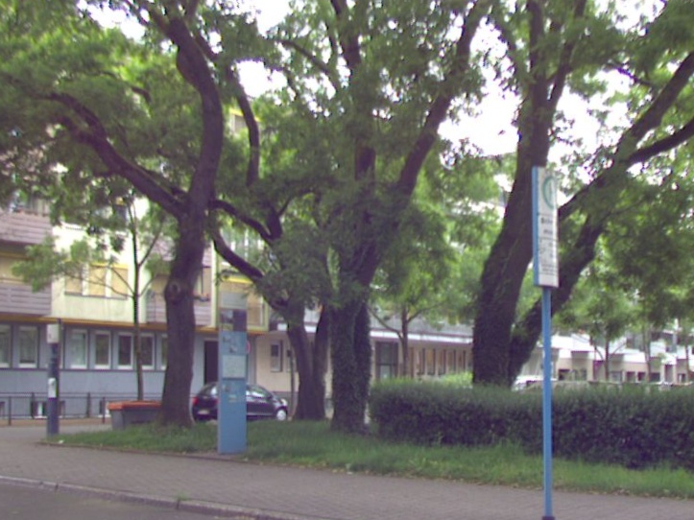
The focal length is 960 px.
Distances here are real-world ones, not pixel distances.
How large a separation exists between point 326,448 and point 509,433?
300 cm

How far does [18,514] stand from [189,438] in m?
7.95

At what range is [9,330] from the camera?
131 ft

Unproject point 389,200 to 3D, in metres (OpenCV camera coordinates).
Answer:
(0.79, -1.07, 18.03)

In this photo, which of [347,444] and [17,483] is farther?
[347,444]

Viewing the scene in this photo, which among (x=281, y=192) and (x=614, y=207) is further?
(x=281, y=192)

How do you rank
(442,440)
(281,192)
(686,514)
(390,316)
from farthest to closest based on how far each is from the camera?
(390,316) → (281,192) → (442,440) → (686,514)

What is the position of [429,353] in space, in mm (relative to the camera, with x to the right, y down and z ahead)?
(5574, 6194, 64825)

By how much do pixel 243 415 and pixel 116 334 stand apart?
1132 inches

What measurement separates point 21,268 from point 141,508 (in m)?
30.5

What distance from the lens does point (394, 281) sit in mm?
25256

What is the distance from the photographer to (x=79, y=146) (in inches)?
910

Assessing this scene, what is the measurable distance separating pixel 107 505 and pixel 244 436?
4986 mm

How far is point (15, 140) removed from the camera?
22189 mm

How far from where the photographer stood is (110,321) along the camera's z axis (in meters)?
42.8

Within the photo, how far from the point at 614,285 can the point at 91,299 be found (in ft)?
86.9

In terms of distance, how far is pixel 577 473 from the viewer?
1244 cm

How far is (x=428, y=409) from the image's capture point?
54.8ft

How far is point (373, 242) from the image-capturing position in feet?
63.1

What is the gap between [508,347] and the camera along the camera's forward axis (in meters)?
21.7

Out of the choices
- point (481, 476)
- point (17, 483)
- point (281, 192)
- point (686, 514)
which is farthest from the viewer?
point (281, 192)

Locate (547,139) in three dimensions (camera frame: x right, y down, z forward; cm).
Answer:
(415, -240, 2023)

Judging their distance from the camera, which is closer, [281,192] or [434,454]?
[434,454]
